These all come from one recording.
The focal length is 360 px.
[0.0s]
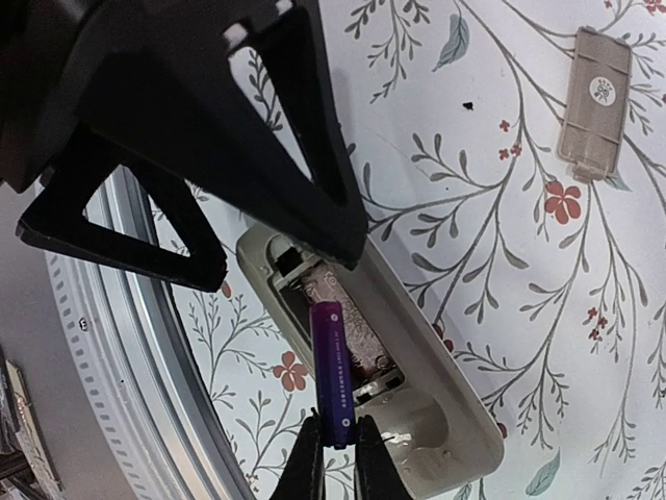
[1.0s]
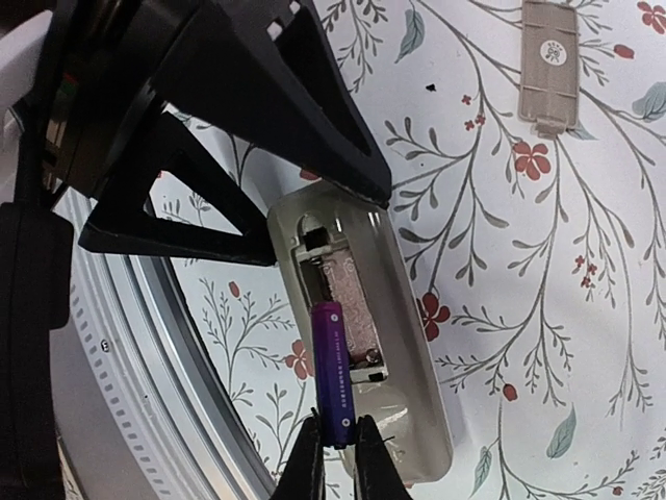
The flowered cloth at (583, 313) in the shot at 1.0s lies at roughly 11.2 cm from the camera.
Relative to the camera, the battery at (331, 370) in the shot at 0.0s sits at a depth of 9.3 cm.
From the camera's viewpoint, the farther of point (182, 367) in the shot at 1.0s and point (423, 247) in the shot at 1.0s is point (182, 367) in the shot at 1.0s.
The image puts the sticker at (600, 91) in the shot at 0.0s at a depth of 9.5 cm.
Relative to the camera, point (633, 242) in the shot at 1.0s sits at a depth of 10.2 cm.
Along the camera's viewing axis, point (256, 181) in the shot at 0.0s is 6.0 cm out.
